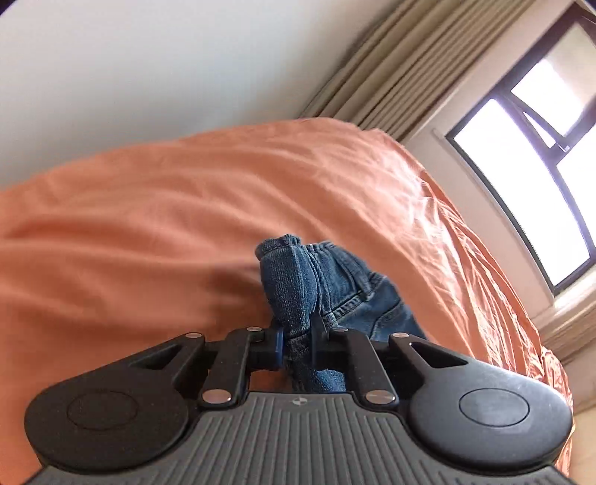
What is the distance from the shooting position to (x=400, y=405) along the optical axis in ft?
0.190

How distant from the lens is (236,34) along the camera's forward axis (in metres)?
0.645

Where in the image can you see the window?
[529,179]

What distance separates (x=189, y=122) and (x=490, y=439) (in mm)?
1068

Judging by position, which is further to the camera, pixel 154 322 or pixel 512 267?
pixel 512 267

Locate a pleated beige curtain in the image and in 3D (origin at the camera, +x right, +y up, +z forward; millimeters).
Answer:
[402, 75], at (532, 900, 1149)

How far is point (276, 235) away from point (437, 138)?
1486 millimetres

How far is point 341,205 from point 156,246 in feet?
0.777

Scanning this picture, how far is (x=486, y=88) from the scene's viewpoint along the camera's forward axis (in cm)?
109.8

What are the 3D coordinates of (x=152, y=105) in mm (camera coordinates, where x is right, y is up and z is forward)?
(-444, 432, 658)

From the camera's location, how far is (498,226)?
135.4cm

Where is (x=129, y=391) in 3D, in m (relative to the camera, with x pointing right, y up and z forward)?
(-0.044, -0.036, 0.054)

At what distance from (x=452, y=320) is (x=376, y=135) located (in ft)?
1.738

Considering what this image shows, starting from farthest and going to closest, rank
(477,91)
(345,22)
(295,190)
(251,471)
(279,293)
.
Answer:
1. (477,91)
2. (345,22)
3. (295,190)
4. (279,293)
5. (251,471)

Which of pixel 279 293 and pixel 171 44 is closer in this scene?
pixel 279 293

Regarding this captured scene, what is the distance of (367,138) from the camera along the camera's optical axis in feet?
2.095

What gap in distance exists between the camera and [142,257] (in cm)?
16.6

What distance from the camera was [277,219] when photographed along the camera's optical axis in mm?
272

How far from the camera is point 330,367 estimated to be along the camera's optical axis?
0.096m
